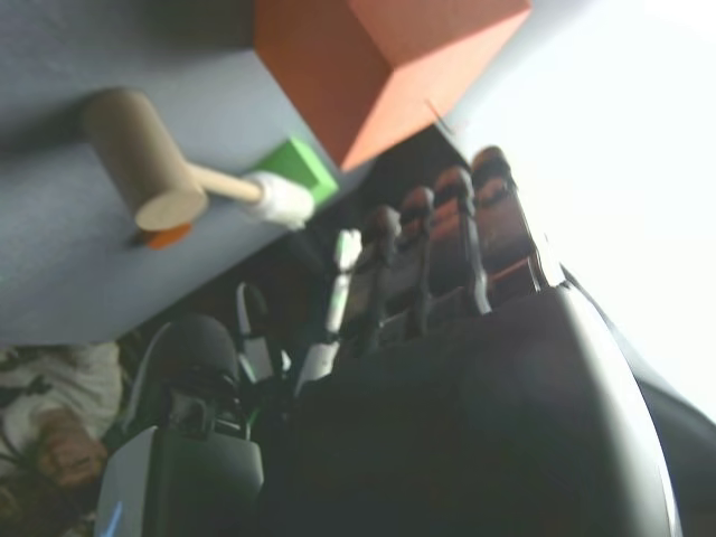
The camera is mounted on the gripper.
(1) Tell me the distance from the camera to point (359, 206).
(1) 34 inches
(2) 19 inches
(3) 11 inches
(4) 60 inches
Solution: (1)
(2) Tell me the distance from the camera to point (437, 31).
(1) 7 inches
(2) 11 inches
Solution: (1)
(3) Tell me the distance from the camera to point (139, 143).
(1) 4 inches
(2) 8 inches
Solution: (2)
(4) Tell me the distance from the camera to point (37, 28).
(1) 6 inches
(2) 29 inches
(3) 13 inches
Solution: (1)
(5) Tell me the distance from the camera to point (123, 131).
(1) 4 inches
(2) 8 inches
(3) 5 inches
Solution: (2)
